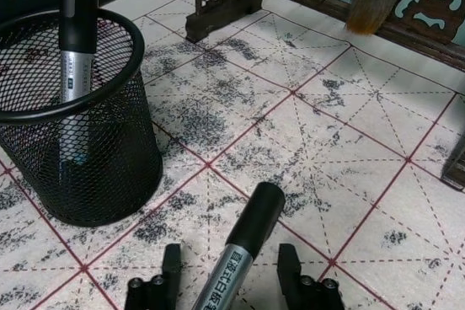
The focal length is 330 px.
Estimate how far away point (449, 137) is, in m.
0.24
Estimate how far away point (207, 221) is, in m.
0.21
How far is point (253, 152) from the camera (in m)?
0.24
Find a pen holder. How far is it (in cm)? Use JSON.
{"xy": [107, 170], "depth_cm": 17.3}
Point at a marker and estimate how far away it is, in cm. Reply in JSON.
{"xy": [237, 247], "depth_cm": 17.9}
